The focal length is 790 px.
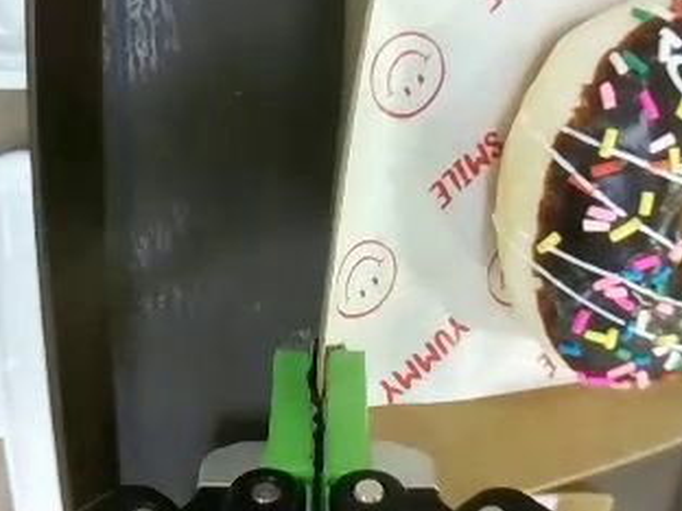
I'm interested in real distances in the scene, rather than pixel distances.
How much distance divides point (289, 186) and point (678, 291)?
125 millimetres

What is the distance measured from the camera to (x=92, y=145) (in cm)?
22.1

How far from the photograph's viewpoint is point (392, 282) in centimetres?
17.3

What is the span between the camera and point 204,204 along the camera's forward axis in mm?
238

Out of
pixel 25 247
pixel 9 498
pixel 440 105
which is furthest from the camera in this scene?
pixel 9 498

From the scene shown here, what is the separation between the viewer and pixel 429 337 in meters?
0.18

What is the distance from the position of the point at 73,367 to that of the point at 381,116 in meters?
0.13

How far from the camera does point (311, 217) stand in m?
0.25

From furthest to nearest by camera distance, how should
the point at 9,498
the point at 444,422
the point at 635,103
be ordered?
1. the point at 9,498
2. the point at 444,422
3. the point at 635,103

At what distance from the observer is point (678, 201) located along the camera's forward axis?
0.477 ft

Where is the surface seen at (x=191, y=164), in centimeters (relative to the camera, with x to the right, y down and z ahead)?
(-4.5, -2.7, 23.3)

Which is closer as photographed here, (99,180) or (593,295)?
(593,295)

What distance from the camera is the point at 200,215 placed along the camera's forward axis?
239mm

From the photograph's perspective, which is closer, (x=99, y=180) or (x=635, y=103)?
(x=635, y=103)

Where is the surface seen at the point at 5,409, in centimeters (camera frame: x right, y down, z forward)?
(-20.4, 9.8, 45.4)

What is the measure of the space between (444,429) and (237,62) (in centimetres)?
11.8

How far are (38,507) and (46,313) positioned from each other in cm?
34.1

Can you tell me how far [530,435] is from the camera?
20.1 cm

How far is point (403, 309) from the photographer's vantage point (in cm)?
17.8

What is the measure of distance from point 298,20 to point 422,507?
0.512 ft

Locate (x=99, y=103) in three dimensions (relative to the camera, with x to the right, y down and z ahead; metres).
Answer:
(-0.070, -0.044, 0.220)

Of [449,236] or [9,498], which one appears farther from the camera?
[9,498]

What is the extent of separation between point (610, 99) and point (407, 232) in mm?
53
